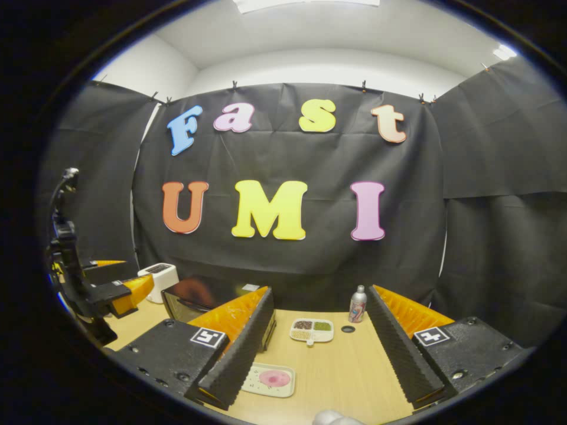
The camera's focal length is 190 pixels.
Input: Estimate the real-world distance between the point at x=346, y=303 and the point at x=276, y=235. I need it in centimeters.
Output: About 50 cm.
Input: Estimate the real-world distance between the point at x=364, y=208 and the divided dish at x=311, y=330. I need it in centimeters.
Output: About 63 cm.
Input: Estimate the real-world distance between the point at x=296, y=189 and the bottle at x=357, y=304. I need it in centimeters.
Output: About 62 cm.
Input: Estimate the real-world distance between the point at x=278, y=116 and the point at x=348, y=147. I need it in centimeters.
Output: About 44 cm.
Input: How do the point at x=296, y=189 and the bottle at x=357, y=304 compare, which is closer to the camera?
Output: The bottle at x=357, y=304 is closest.
